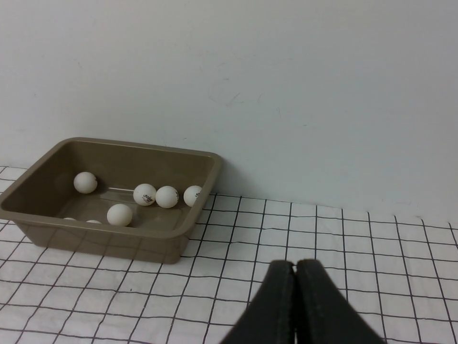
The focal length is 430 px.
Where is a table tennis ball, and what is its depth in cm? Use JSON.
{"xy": [119, 211], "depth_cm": 72.6}
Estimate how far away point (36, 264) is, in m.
0.67
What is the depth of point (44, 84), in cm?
74.8
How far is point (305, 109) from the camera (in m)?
0.70
